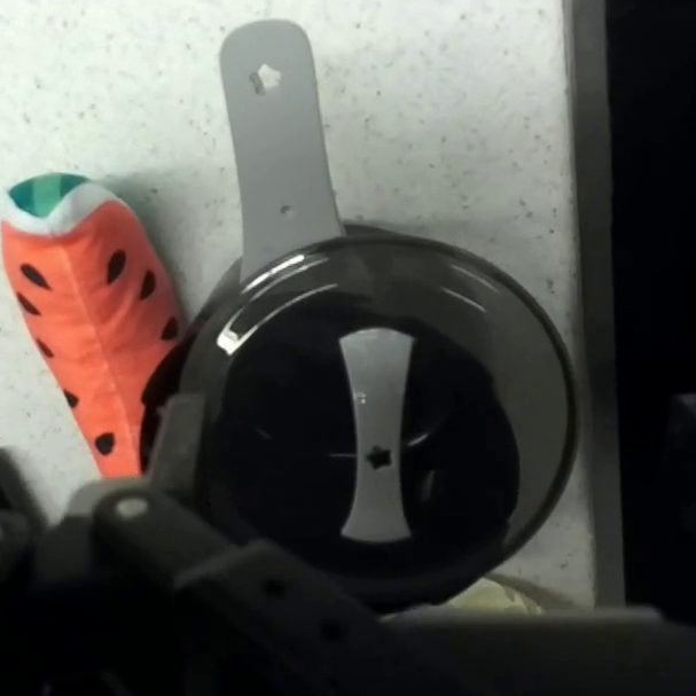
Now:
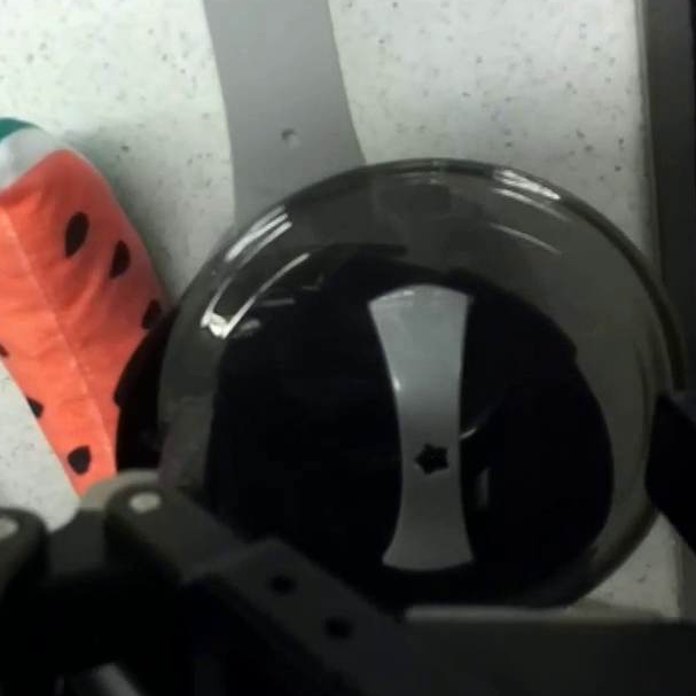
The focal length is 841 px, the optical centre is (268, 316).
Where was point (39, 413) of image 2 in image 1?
[74, 404]
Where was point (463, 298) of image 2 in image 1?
[409, 339]
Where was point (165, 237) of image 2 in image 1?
[182, 264]
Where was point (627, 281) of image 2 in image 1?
[533, 332]
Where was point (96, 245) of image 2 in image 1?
[131, 274]
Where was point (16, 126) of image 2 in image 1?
[77, 182]
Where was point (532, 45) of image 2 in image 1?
[486, 131]
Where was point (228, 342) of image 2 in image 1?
[232, 362]
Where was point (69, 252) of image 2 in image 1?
[109, 280]
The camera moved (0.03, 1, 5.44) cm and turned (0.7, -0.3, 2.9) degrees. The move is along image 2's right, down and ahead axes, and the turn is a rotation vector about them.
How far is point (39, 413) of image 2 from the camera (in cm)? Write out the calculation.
Same point in image 1: (74, 404)
Lens distortion: small
Without the rotation = (74, 404) rotated by (-0.7, 0.3, -2.9) degrees = (83, 424)
Shift in x = 83 − 39 = 44 px
Pixels from centre = 83 − 268 = -185 px
Depth = (focal length × move right − pixels from centre × move ahead) / shift = (841 × 0.03 − (-185) × 5.44) / 44 = (25.23 − (-1006.4)) / 44 = 1031.63 / 44 = 23.4 cm
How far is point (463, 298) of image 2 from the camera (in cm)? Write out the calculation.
Same point in image 1: (409, 339)
Lens distortion: small
Without the rotation = (409, 339) rotated by (-0.7, 0.3, -2.9) degrees = (415, 342)
Shift in x = 415 − 463 = -48 px
Pixels from centre = 415 − 268 = 147 px
Depth = (focal length × move right − pixels from centre × move ahead) / shift = (841 × 0.03 − 147 × 5.44) / (-48) = (25.23 − 799.68) / (-48) = -774.45 / (-48) = 16.1 cm
